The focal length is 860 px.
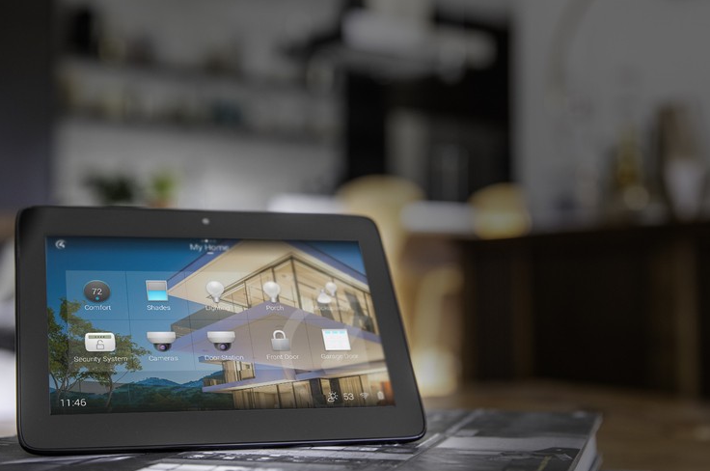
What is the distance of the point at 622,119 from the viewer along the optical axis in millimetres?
2541

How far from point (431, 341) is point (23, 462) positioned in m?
4.32

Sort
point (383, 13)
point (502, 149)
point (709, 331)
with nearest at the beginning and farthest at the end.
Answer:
point (709, 331)
point (383, 13)
point (502, 149)

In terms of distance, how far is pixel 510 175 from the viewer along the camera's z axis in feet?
27.2

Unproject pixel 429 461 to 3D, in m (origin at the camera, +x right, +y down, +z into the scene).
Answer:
(0.03, 0.10, 0.39)

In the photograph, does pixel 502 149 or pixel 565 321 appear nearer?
pixel 565 321

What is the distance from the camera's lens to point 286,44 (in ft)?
21.2

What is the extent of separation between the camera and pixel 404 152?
7.53 meters

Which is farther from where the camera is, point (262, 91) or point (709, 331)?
point (262, 91)

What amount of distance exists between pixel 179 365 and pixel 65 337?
0.21 feet

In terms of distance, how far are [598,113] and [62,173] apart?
4216 millimetres

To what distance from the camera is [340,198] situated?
20.8 feet

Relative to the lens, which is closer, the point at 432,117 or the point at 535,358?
the point at 535,358

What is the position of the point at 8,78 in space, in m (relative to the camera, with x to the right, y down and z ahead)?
(-2.10, -0.95, 5.17)

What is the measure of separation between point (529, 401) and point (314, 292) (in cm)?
61

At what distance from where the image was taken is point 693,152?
2132 millimetres

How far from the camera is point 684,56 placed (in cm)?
239

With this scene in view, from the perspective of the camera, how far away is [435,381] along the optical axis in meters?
4.46

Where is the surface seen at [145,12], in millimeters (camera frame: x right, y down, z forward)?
(-1520, -1617, 6208)

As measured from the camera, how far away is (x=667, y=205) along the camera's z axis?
7.18 ft

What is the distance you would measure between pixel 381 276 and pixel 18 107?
515 centimetres

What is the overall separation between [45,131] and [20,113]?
0.59 feet

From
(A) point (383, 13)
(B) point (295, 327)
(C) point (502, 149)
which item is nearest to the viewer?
(B) point (295, 327)
